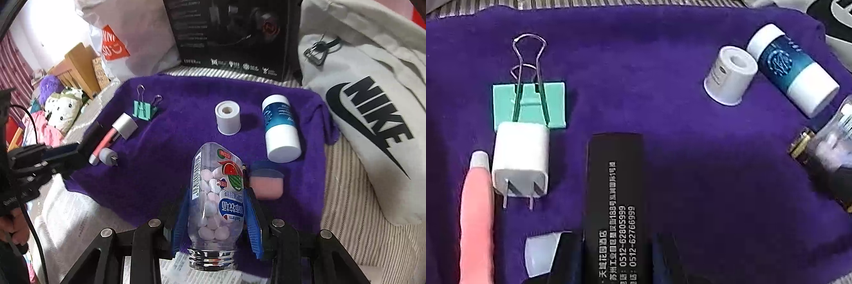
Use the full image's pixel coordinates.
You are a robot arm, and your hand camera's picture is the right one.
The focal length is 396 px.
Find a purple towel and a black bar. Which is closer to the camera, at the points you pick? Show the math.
Purple towel: at (674, 148), depth ≈ 23.8 cm
Black bar: at (614, 245), depth ≈ 11.6 cm
Compare the depths: 11.6 < 23.8
Closer: black bar
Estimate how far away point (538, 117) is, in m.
0.221
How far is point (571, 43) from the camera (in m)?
0.259
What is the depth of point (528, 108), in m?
0.219
